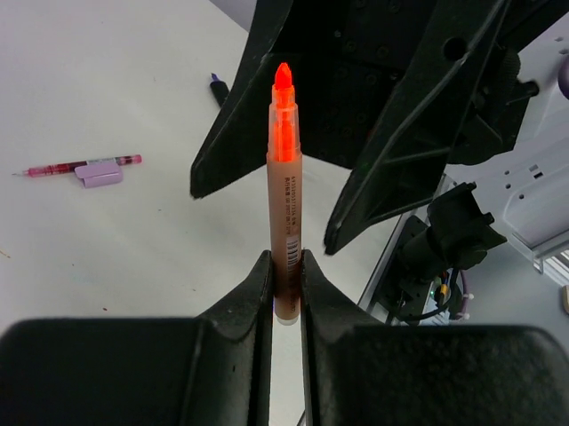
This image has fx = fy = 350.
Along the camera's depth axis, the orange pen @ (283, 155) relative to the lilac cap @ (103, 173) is closer.
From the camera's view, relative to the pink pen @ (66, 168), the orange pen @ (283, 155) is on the right.
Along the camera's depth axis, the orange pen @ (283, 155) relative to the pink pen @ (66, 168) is closer.
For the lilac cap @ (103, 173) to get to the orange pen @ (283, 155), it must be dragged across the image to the right.
